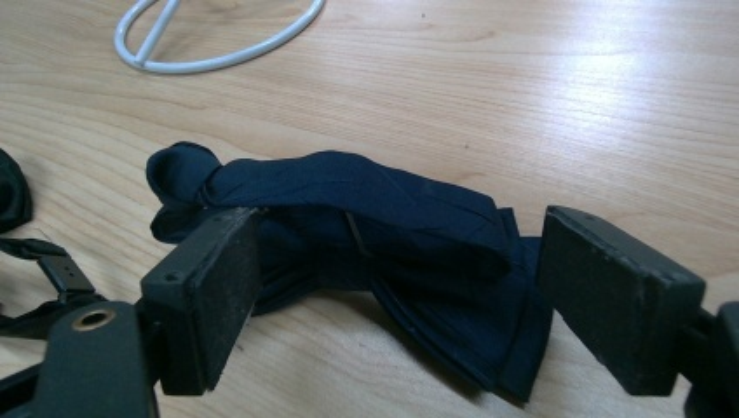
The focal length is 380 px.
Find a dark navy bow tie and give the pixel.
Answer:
(375, 209)

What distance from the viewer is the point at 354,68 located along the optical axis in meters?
0.19

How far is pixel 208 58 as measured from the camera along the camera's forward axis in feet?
0.70

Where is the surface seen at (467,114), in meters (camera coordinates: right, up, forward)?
(0.043, 0.041, 0.162)

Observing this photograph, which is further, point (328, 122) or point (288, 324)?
point (328, 122)

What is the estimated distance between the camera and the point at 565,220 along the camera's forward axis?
0.08 meters

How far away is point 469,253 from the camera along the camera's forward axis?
9.2 cm

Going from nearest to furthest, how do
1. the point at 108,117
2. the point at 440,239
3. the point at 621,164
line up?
the point at 440,239 < the point at 621,164 < the point at 108,117

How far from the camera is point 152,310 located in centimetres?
6.2

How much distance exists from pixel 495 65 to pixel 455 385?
144mm

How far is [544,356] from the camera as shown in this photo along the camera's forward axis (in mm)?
103

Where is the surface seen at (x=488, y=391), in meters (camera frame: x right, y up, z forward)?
(0.031, -0.047, 0.096)

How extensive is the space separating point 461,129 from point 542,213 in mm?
49

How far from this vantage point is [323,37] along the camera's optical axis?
21.2cm

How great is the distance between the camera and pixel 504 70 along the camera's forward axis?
0.18m

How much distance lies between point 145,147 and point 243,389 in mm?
125

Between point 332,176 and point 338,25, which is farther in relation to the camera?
point 338,25

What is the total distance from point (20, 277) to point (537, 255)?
0.590 feet
